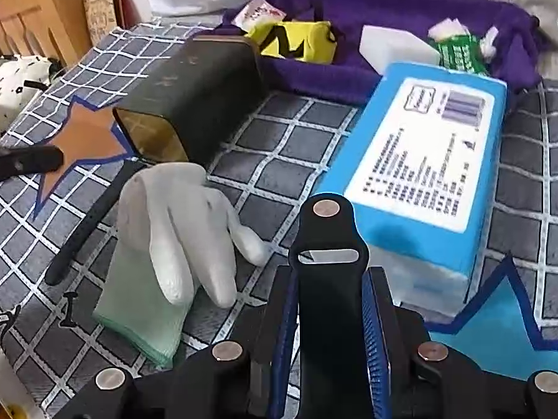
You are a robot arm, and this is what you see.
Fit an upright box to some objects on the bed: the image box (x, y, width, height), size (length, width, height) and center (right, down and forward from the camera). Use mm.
white rubber glove: [119, 162, 151, 146]; [81, 65, 64]; [-52, 18, 226] mm

